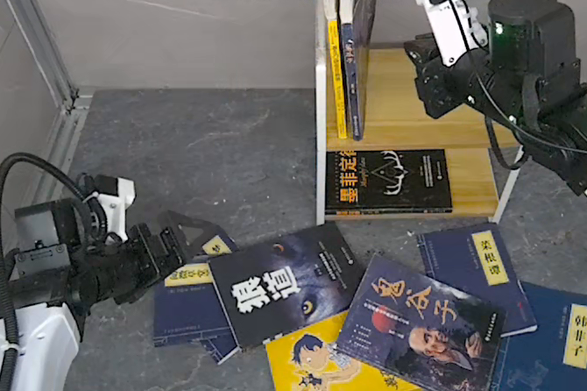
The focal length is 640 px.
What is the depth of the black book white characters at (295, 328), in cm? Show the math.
Edge pixels: (240, 348), (350, 309)
Physical size ≈ 16.3 cm
Apparent size = √((350 - 240)² + (348 - 309)²) = 117 px
Depth = focal length · physical size / apparent size = 640 · 16.3 / 117 = 89.2 cm
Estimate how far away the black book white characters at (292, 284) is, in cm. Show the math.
Edge pixels: (278, 241), (307, 326)
Physical size ≈ 13.9 cm
Apparent size = √((307 - 278)² + (326 - 241)²) = 90 px
Depth = focal length · physical size / apparent size = 640 · 13.9 / 90 = 98.8 cm
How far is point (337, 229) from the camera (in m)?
1.021
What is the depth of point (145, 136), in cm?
116.4
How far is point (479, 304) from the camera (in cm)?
92.0
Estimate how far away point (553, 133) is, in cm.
51.9
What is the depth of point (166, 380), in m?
0.885
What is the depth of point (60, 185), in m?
1.109
